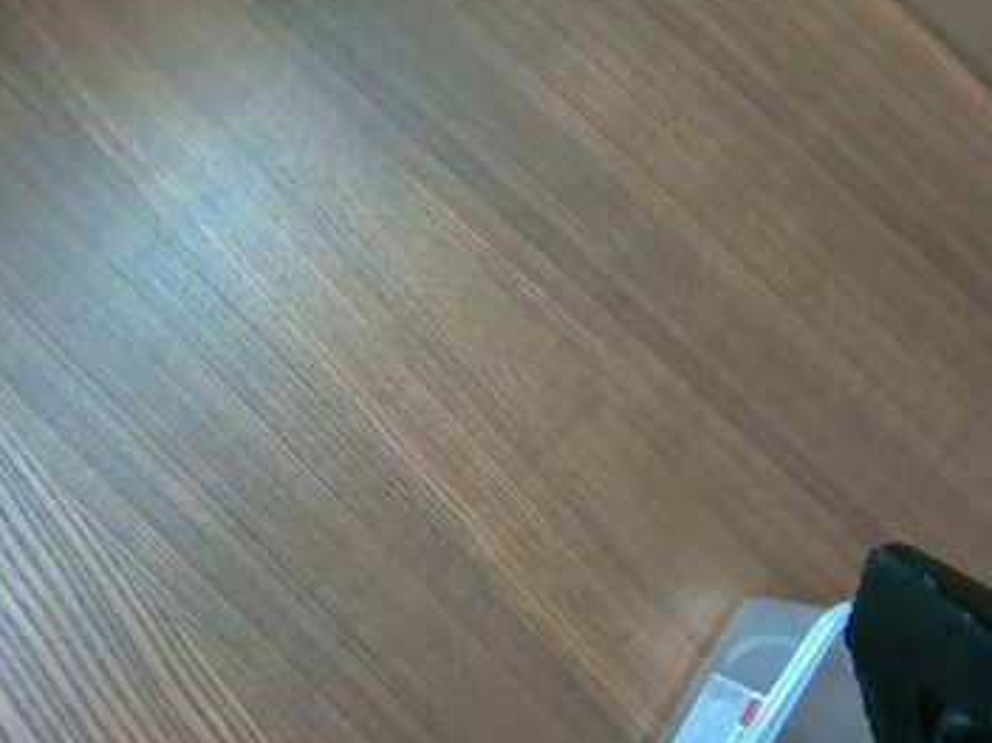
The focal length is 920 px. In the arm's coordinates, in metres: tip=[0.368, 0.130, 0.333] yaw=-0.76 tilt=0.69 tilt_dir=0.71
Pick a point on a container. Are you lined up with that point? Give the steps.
Container: pixel (775, 713)
Going straight down, the gripper lands at: (364, 502)
Error right in the image ≈ 0.153 m
Error up in the image ≈ -0.074 m
Image right, in the arm's axes = (cos(yaw), sin(yaw)) = (cos(-0.76), sin(-0.76)) = (0.725, -0.689)
Image up, in the arm's axes = (-sin(yaw), cos(yaw)) = (0.689, 0.725)
Move = error right * image right + error up * image up = 0.153 * (0.725, -0.689) + (-0.074) * (0.689, 0.725) = (0.060, -0.159) m
Goal = tip + move = (0.368, 0.130) + (0.060, -0.159) = (0.428, -0.029) m
Length of the move = sqrt(0.060^2 + (-0.159)^2) = 0.170 m
Lined up (within 0.02 m)? 0.170 >= 0.02, so no
